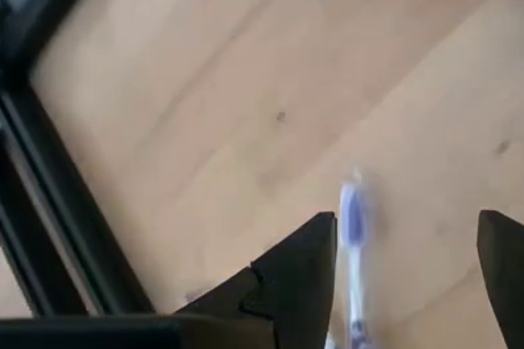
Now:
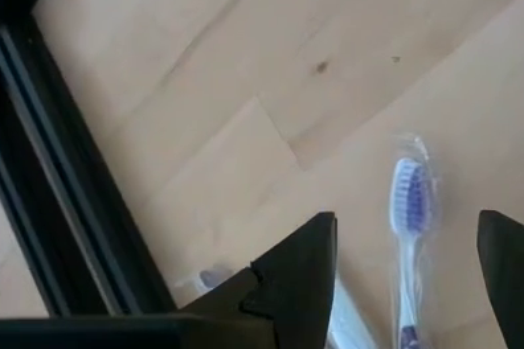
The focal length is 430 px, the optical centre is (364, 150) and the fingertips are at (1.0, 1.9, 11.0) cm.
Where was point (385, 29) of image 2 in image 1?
[329, 85]
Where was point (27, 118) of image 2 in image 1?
[28, 173]
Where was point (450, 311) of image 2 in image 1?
[390, 307]
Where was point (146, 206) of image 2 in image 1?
[137, 244]
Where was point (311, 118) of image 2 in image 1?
[273, 158]
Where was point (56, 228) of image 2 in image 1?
[52, 268]
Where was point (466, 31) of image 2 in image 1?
[390, 83]
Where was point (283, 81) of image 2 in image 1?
[250, 129]
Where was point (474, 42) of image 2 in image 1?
[396, 92]
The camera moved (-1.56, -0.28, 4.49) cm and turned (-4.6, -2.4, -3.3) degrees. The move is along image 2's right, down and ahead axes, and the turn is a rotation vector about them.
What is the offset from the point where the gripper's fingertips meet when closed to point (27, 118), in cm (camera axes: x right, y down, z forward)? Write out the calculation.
In image 1: (28, 173)
Lens distortion: small
Corrected for the turn = (28, 173) rotated by (4.6, 2.4, 3.3) degrees = (56, 120)
Shift in x = 56 - 27 = 29 px
Pixels from centre = 56 - 364 = -308 px
Depth = (focal length · move right - pixels from centre · move ahead) / shift = (430 · (-1.56) - (-308) · 4.49) / 29 = (-670.8 - (-1382.92)) / 29 = 712.12 / 29 = 24.6 cm
Right of the camera ≈ -19.6 cm
Down from the camera ≈ -1.9 cm
From the fingertips = (right, down, depth) - fingertips = (-19.6, -1.9, 24.6) - (1.0, 1.9, 11.0) = (-20.6, -3.8, 13.6) cm
Would closing now pinch that exact spot? no
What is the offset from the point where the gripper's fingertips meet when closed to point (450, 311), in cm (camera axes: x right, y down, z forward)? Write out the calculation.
In image 1: (390, 307)
Lens distortion: small
Corrected for the turn = (390, 307) rotated by (4.6, 2.4, 3.3) degrees = (399, 271)
Shift in x = 399 - 450 = -51 px
Pixels from centre = 399 - 364 = 35 px
Depth = (focal length · move right - pixels from centre · move ahead) / shift = (430 · (-1.56) - 35 · 4.49) / (-51) = (-670.8 - 157.15) / (-51) = -827.95 / (-51) = 16.2 cm
Right of the camera = (x - centre x) · depth / focal length = (450 - 364) · 16.2 / 430 = 3.2 cm
Down from the camera = (y - centre y) · depth / focal length = (311 - 150) · 16.2 / 430 = 6.1 cm
From the fingertips = (right, down, depth) - fingertips = (3.2, 6.1, 16.2) - (1.0, 1.9, 11.0) = (2.2, 4.2, 5.2) cm
Would closing now pinch that exact spot? no
